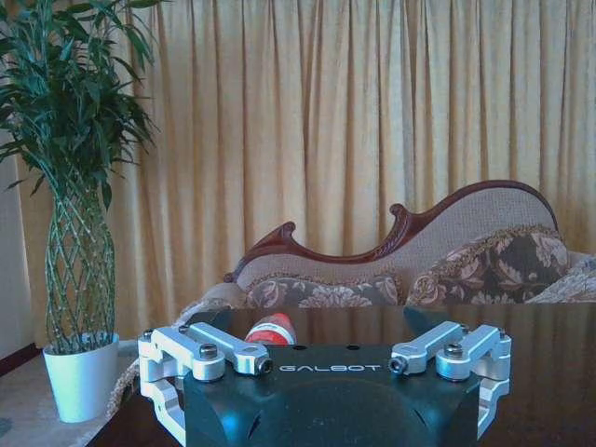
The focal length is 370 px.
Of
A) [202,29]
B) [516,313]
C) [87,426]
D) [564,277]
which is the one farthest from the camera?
[202,29]

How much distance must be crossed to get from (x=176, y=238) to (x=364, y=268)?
1290mm

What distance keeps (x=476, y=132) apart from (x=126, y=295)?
2.537 m

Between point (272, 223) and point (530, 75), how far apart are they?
1906mm

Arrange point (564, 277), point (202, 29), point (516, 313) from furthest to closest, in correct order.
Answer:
point (202, 29) → point (564, 277) → point (516, 313)

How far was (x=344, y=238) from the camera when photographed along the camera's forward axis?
2417 millimetres

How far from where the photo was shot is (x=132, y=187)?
237.5 cm

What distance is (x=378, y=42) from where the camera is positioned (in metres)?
2.304

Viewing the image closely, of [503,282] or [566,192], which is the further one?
[566,192]

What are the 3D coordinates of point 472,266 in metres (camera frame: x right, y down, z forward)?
(0.755, 0.168, 1.603)

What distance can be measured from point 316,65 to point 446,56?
833 millimetres

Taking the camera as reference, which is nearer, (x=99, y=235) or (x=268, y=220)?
(x=99, y=235)

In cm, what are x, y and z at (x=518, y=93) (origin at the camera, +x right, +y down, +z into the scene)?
(140.0, -86.9, 234.0)

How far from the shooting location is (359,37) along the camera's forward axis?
231.2cm

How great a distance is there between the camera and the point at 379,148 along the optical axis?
235.1 cm

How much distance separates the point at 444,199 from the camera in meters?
1.872

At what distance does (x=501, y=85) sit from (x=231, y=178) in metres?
1.841

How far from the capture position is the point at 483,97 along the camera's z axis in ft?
7.732

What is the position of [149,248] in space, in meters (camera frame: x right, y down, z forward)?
(-0.996, 0.129, 2.412)

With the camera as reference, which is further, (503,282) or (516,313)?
(503,282)

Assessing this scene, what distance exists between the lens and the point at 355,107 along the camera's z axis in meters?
2.353

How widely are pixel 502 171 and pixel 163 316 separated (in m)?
2.435

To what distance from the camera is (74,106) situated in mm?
1627
